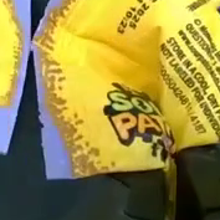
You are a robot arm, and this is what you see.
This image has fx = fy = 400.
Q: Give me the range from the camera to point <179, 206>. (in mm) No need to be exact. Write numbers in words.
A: seventy-nine millimetres
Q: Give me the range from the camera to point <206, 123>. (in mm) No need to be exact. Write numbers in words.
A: ninety millimetres
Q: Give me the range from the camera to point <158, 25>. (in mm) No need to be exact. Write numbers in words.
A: ninety-five millimetres
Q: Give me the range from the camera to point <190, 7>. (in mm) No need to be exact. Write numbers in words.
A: ninety-four millimetres
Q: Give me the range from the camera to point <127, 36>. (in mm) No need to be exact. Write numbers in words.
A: ninety-eight millimetres
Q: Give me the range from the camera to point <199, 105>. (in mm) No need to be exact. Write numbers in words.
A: ninety-two millimetres
